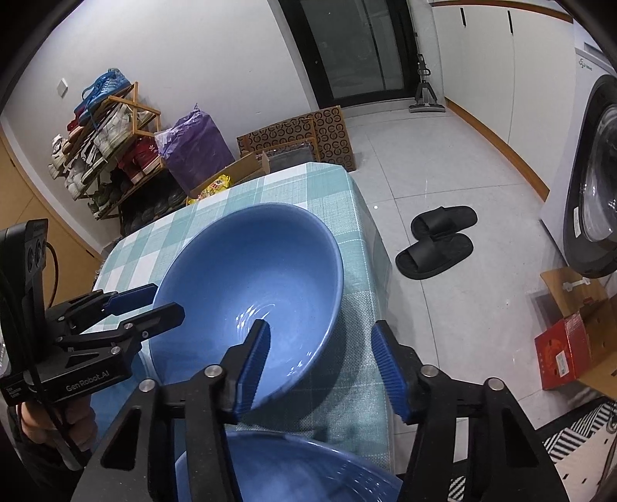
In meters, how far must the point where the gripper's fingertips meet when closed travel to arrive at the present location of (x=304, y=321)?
0.08

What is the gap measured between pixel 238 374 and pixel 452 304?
681 millimetres

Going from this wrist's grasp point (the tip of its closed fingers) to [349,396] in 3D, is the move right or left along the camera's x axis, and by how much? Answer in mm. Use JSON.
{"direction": "right", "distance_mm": 23}

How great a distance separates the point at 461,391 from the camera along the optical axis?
0.217 ft

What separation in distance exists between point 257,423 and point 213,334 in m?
0.09

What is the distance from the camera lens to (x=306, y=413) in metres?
0.17

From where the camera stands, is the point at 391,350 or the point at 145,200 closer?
the point at 391,350

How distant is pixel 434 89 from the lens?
1.18m

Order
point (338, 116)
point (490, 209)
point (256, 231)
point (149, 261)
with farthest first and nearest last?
point (338, 116)
point (490, 209)
point (149, 261)
point (256, 231)

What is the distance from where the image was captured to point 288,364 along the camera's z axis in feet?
0.64

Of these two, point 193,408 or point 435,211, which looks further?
point 435,211

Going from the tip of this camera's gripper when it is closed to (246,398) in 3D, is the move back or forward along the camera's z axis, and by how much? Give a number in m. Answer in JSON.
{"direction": "back", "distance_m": 0.057}

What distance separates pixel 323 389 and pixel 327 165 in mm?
319

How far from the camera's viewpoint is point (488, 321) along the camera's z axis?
54.4 centimetres

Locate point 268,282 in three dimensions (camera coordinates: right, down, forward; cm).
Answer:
(-5.1, 1.5, 23.7)

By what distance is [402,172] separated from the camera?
38.51 inches

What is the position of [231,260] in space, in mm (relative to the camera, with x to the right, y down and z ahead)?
(-88, -7, 227)

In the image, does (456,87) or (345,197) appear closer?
(345,197)

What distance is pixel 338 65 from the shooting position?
3.766ft

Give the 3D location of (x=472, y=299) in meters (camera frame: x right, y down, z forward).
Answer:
(0.457, 0.095, 0.594)

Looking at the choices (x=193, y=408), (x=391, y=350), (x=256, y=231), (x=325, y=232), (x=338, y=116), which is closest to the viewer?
(x=193, y=408)

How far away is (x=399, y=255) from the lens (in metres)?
0.72

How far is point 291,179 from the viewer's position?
1.187 feet

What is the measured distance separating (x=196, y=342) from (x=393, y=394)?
6.99 inches

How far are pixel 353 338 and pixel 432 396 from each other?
138 mm

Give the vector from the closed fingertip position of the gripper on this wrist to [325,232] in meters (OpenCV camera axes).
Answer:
(0.003, -0.060, 0.031)

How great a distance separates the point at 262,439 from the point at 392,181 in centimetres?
104.2
